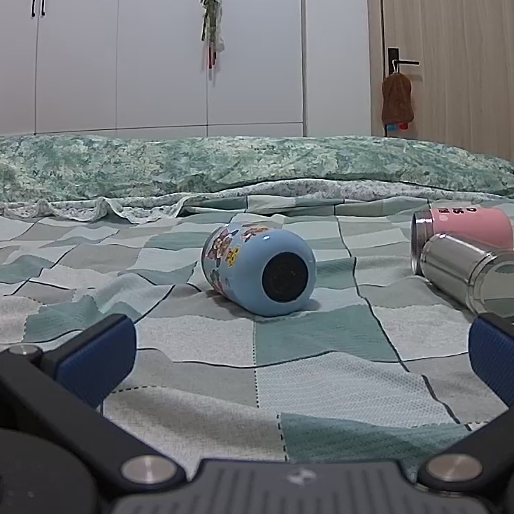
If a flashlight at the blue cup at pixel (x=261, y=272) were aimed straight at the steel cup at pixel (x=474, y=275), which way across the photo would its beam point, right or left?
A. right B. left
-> A. right
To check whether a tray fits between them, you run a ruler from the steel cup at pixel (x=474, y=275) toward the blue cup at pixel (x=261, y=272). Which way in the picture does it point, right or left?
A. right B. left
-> B. left
